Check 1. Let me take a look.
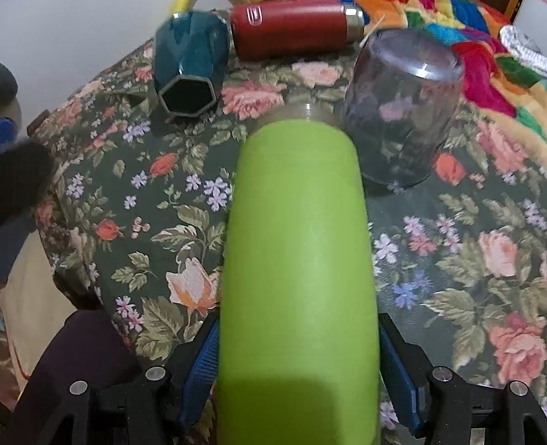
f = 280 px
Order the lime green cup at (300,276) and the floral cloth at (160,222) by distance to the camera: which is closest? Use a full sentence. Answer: Of the lime green cup at (300,276) and the floral cloth at (160,222), the camera is closer to the lime green cup.
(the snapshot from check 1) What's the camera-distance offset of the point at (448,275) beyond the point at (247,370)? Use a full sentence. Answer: The front-to-back separation from the point at (247,370) back to the point at (448,275) is 7.0 centimetres.
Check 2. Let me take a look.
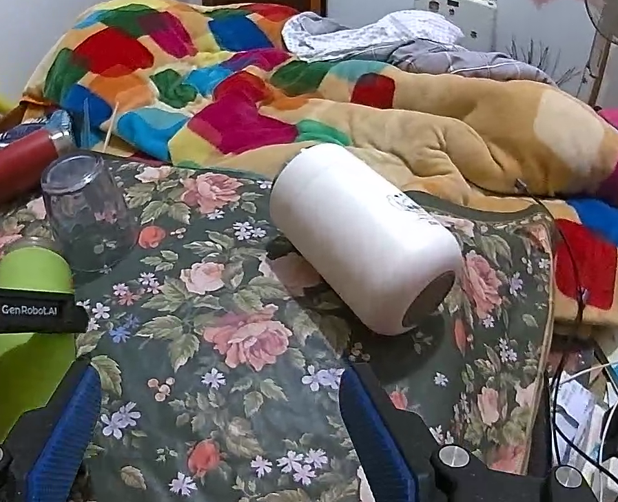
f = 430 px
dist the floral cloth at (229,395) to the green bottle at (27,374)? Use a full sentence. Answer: The Euclidean distance from the floral cloth at (229,395) to the green bottle at (27,374) measures 13.1 centimetres.
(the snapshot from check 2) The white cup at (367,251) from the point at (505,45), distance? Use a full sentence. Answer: The distance of the white cup at (367,251) from the point at (505,45) is about 209.9 centimetres.
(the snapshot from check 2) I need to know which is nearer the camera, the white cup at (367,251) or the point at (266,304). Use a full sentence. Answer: Between the white cup at (367,251) and the point at (266,304), the one that comes first in depth is the white cup at (367,251).
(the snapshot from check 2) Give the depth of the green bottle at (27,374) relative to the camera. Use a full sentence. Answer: The distance between the lens and the green bottle at (27,374) is 17.4 centimetres.
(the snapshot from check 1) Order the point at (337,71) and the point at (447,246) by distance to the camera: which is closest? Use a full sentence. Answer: Between the point at (447,246) and the point at (337,71), the nearer to the camera turns out to be the point at (447,246).
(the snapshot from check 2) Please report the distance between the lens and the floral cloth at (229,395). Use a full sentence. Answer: The floral cloth at (229,395) sits 26.3 centimetres from the camera.
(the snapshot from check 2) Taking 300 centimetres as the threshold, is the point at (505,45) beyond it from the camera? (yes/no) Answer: No
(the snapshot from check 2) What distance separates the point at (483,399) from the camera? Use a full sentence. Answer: The point at (483,399) has a depth from the camera of 32.2 centimetres.
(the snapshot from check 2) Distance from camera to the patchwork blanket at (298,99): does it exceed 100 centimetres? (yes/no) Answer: No
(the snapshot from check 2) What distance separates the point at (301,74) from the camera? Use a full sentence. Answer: The depth of the point at (301,74) is 81.6 centimetres.
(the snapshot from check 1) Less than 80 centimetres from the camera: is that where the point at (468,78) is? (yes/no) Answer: Yes
